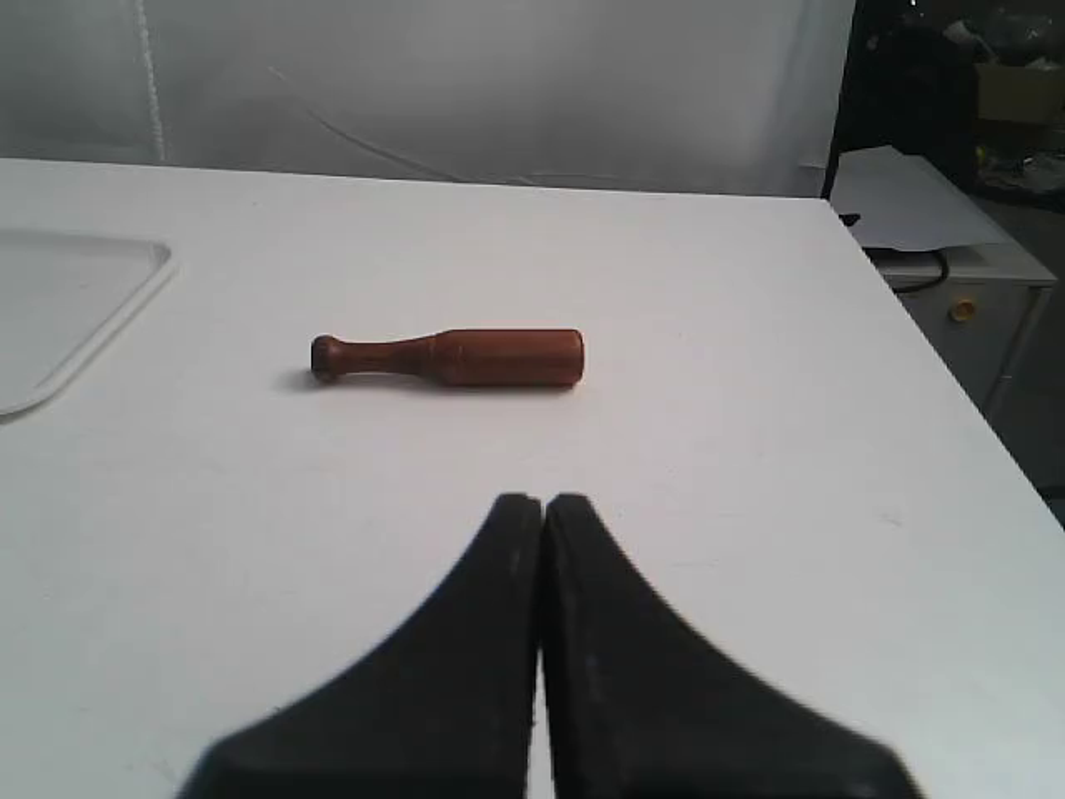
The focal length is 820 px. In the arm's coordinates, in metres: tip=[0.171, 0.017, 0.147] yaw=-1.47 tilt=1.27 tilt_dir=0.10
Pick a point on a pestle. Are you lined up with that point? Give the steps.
Pestle: pixel (450, 357)
Where the gripper would land if it went straight down: below the picture
Gap right in the picture ~ -0.037 m
Gap up in the picture ~ 0.281 m
Picture right, in the arm's axes = (cos(yaw), sin(yaw)) = (cos(-1.47), sin(-1.47)) = (0.101, -0.995)
Picture up, in the arm's axes = (-sin(yaw), cos(yaw)) = (0.995, 0.101)
Move = gap right * picture right + gap up * picture up = -0.037 * (0.101, -0.995) + 0.281 * (0.995, 0.101) = (0.276, 0.065) m
Target = tip + move = (0.171, 0.017) + (0.276, 0.065) = (0.447, 0.082) m
Length of the move = sqrt(0.276**2 + 0.065**2) = 0.284 m
Lined up (within 0.02 m)? 0.284 >= 0.02, so no
